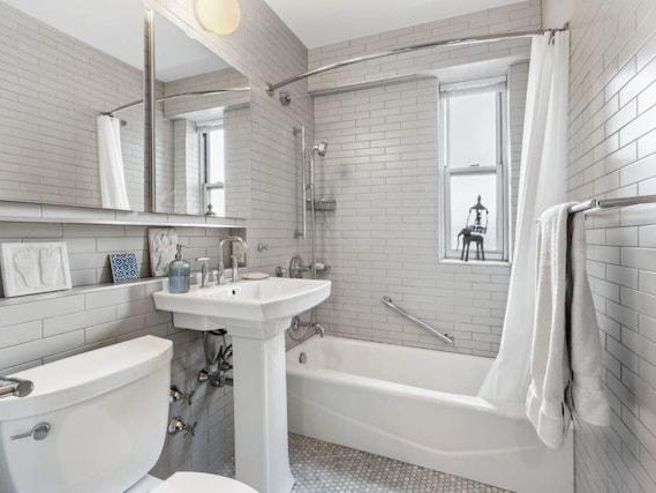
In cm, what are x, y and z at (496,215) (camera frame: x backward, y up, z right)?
(-266, 23, 125)

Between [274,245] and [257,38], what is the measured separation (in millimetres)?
1331

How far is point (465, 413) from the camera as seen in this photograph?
5.87 ft

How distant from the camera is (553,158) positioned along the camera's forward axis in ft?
5.90

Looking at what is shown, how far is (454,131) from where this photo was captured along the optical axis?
8.99 ft

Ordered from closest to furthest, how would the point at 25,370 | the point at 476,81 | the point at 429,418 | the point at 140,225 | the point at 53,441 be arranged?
the point at 53,441 < the point at 25,370 < the point at 140,225 < the point at 429,418 < the point at 476,81

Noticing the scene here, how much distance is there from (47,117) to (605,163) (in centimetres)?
195

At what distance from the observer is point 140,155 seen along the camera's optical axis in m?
1.49

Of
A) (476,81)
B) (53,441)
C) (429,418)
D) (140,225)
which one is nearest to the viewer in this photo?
(53,441)

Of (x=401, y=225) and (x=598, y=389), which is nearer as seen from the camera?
(x=598, y=389)

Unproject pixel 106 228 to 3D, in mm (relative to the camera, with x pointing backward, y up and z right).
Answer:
(-1390, 75, -903)

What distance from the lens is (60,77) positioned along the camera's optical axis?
46.0 inches

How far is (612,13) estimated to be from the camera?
122 centimetres

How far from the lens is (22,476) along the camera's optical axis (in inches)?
32.3

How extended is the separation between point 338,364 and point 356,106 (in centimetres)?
205

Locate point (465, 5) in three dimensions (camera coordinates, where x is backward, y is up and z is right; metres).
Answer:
(-2.32, 1.58, 0.89)

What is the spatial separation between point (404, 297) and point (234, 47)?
2037 mm

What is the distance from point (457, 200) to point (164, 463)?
2.50 metres

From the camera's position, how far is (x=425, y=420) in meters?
1.87

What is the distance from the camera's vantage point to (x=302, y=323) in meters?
2.57

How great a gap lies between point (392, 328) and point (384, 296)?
0.84 ft

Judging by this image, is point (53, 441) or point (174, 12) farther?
point (174, 12)

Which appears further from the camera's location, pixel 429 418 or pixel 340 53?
pixel 340 53
